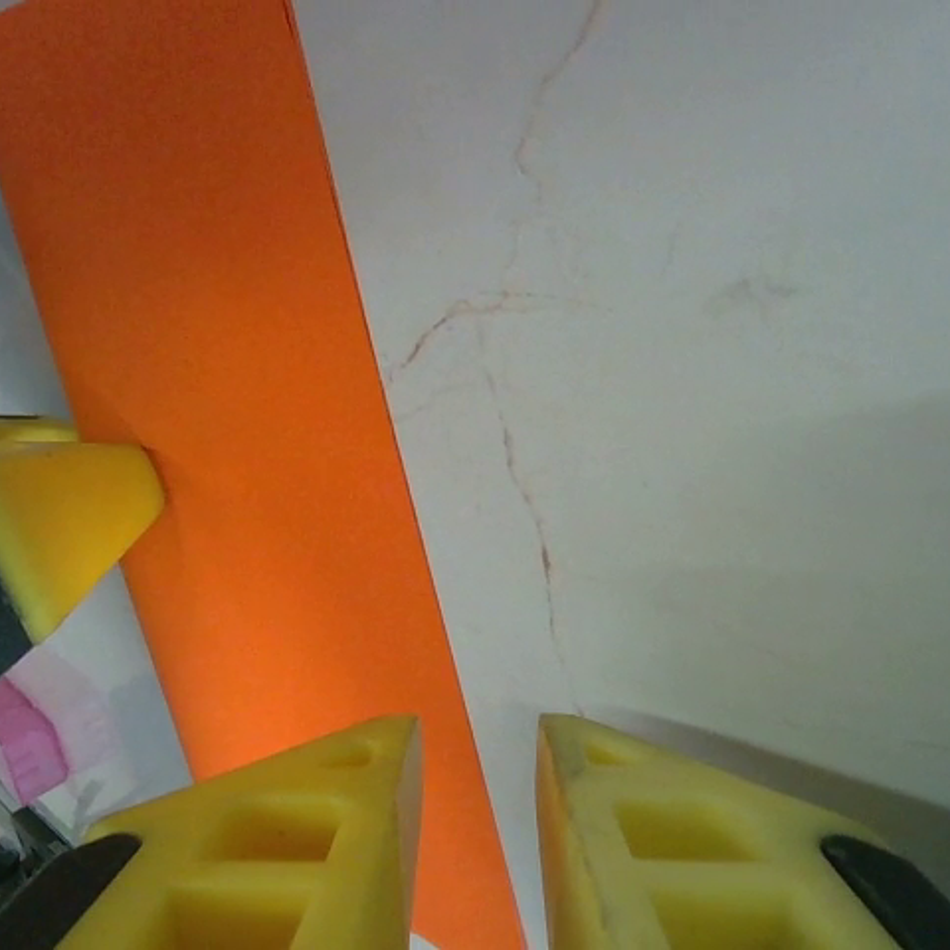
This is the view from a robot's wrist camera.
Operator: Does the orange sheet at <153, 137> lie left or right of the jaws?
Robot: left
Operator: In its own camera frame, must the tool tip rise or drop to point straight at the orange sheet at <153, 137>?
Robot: up
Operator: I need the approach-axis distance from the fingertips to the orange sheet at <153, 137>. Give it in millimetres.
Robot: about 77 mm
